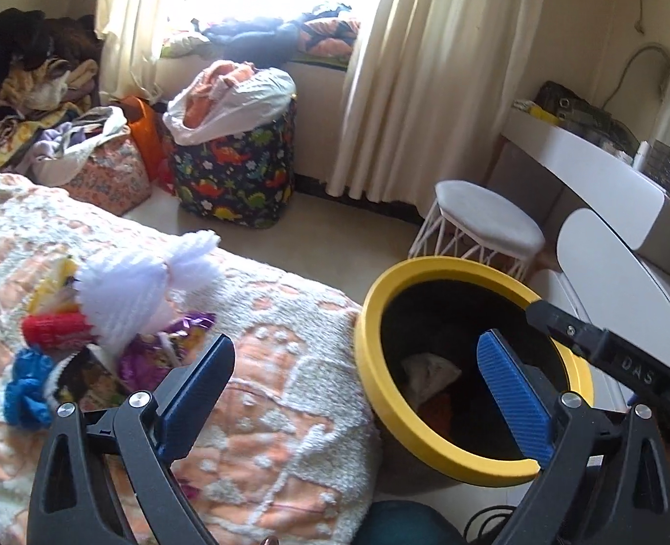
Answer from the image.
| farther from lens, the white wrapper at x=427, y=371 or the point at x=543, y=424 | The white wrapper at x=427, y=371 |
| farther from lens, the vanity at x=596, y=164 or the point at x=209, y=380 | The vanity at x=596, y=164 |
| farther from lens, the yellow-rimmed bin at x=464, y=465 or the bed at x=274, y=384 | The bed |
| farther from lens, the point at x=164, y=239 or the point at x=380, y=238 | The point at x=380, y=238 |
| farther from lens, the point at x=202, y=45 or the point at x=376, y=357 | The point at x=202, y=45 |
| the point at x=108, y=191 camera distance | 95.1 centimetres |
| Distance (the white wrapper at x=427, y=371, the vanity at x=596, y=164) | 63.7 centimetres |
